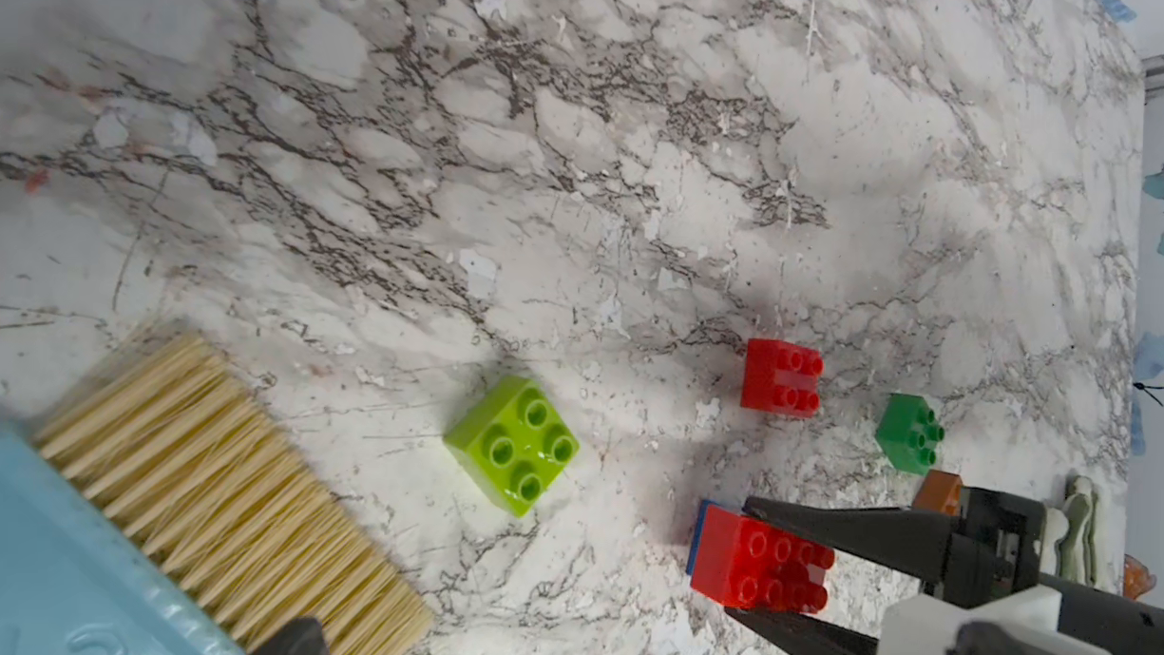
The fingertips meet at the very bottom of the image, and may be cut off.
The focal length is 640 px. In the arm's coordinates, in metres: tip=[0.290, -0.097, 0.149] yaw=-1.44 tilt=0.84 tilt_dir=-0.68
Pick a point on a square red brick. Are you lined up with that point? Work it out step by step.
Square red brick: at (779, 377)
Going straight down, the gripper lands at: (358, 481)
Offset right in the picture ≈ 0.178 m
Offset up in the picture ≈ 0.023 m
Picture right, in the arm's axes = (cos(yaw), sin(yaw)) = (cos(-1.44), sin(-1.44)) = (0.130, -0.991)
Picture up, in the arm's axes = (-sin(yaw), cos(yaw)) = (0.991, 0.130)
Move = offset right × picture right + offset up × picture up = 0.178 × (0.130, -0.991) + 0.023 × (0.991, 0.130) = (0.046, -0.173) m
New position = tip + move = (0.290, -0.097) + (0.046, -0.173) = (0.336, -0.270) m
Length of the move = √(0.046² + (-0.173)²) = 0.179 m
Lined up (within 0.02 m)? 0.179 ≥ 0.02, so no
